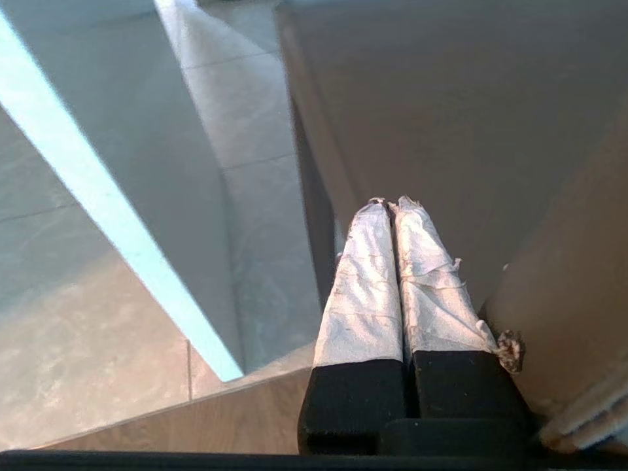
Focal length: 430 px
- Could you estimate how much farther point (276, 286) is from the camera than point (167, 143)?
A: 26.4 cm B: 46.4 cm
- A: 26.4 cm
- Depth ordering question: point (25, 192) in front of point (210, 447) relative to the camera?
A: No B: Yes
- A: No
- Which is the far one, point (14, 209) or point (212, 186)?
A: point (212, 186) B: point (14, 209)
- B: point (14, 209)
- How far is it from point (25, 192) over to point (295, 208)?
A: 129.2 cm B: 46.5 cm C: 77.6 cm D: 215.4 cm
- C: 77.6 cm
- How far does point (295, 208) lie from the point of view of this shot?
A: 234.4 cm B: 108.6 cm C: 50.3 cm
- B: 108.6 cm
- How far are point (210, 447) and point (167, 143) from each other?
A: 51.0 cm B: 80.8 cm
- A: 51.0 cm
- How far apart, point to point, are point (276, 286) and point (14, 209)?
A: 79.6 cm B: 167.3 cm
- A: 79.6 cm
